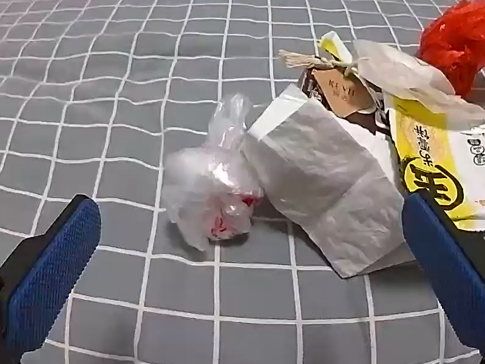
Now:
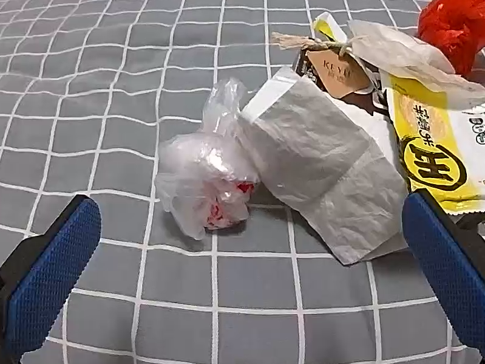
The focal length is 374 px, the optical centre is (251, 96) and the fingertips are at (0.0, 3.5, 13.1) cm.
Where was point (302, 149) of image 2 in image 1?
[307, 166]
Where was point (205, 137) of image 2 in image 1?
[212, 151]
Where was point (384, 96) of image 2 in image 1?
[386, 117]
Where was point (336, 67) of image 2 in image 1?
[341, 86]
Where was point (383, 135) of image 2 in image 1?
[385, 155]
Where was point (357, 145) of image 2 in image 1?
[361, 165]
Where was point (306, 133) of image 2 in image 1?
[313, 152]
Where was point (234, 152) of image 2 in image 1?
[239, 167]
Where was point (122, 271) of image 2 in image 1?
[125, 279]
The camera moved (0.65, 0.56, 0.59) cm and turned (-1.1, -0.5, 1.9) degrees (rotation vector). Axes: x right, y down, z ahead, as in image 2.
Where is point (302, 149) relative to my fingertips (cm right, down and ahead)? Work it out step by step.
In image 1: (307, 166)
Lens distortion: too large to triangulate
Depth by eye ≈ 18.9 cm
Right of the camera = (x − centre x) × depth / focal length = (302 − 251) × 18.9 / 374 = 2.6 cm
Down from the camera = (y − centre y) × depth / focal length = (149 − 96) × 18.9 / 374 = 2.7 cm
Offset = (right, down, depth) − fingertips = (2.6, 2.7, 18.9) − (0.0, 3.5, 13.1) = (2.6, -0.8, 5.8) cm
Between the fingers? no
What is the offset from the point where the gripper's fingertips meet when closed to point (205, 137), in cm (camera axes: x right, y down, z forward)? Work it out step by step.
In image 1: (212, 151)
Lens distortion: small
Without the rotation = (212, 151) rotated by (1.1, 0.5, -1.9) degrees = (217, 145)
Disparity in x = 217 − 205 = 12 px
Pixels from centre = 217 − 251 = -34 px
Depth = (focal length × move right − pixels from centre × move ahead) / disparity = (374 × 0.65 − (-34) × 0.59) / 12 = (243.1 − (-20.06)) / 12 = 263.16 / 12 = 21.9 cm
Right of the camera = (x − centre x) × depth / focal length = (205 − 251) × 21.9 / 374 = -2.7 cm
Down from the camera = (y − centre y) × depth / focal length = (137 − 96) × 21.9 / 374 = 2.4 cm
Offset = (right, down, depth) − fingertips = (-2.7, 2.4, 21.9) − (0.0, 3.5, 13.1) = (-2.7, -1.1, 8.8) cm
Between the fingers? no
